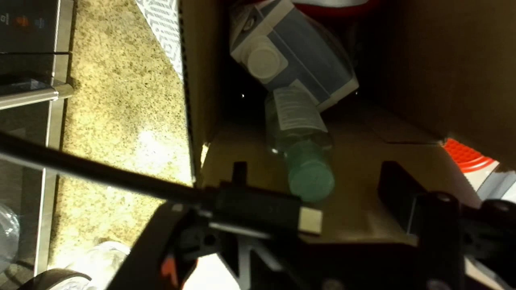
Which side of the box at (440, 96) do I nudge, left or right, so it ends up farther from the middle of the image? Answer: left
If the camera turned away from the box at (440, 96) by mistake, from which edge of the view would the box at (440, 96) leave, right or left? Answer: right
